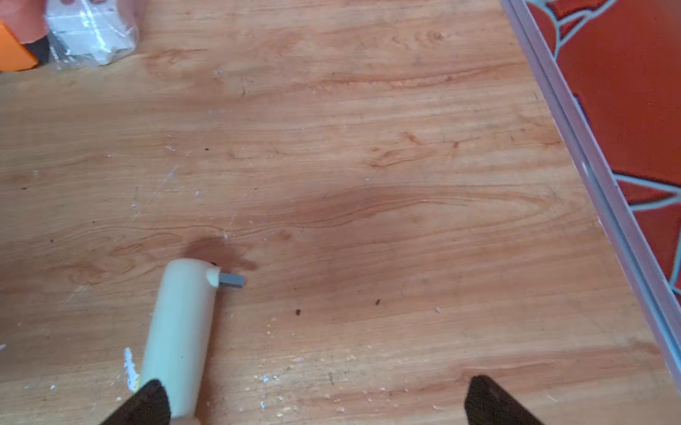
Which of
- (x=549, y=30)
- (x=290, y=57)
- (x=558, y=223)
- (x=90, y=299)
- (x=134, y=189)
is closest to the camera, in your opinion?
(x=90, y=299)

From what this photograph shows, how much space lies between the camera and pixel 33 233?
0.228 m

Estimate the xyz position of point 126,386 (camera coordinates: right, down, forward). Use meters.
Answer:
(-0.145, 0.110, 0.201)

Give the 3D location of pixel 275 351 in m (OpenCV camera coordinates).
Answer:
(-0.047, 0.092, 0.219)

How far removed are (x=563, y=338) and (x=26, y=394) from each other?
378 mm

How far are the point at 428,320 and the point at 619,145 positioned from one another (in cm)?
28.7

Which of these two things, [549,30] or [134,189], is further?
[549,30]

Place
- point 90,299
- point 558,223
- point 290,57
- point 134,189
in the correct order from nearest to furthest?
point 90,299
point 134,189
point 558,223
point 290,57

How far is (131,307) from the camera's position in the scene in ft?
0.715

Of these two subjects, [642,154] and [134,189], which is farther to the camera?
[642,154]

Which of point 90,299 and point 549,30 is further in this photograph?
point 549,30

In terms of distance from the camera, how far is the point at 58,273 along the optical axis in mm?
220

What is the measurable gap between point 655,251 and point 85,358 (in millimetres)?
480

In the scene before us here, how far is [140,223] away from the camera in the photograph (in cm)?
24.0

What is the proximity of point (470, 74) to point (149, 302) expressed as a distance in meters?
0.351

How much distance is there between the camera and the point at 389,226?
0.262 m

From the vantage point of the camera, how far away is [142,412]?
79mm

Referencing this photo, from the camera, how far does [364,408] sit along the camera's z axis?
0.213 meters

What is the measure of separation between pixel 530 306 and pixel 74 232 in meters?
0.359

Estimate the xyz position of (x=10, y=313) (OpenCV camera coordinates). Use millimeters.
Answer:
(-237, 68, 207)

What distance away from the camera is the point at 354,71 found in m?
0.317

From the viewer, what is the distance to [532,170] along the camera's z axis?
0.296 meters

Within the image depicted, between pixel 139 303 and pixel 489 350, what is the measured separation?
258mm
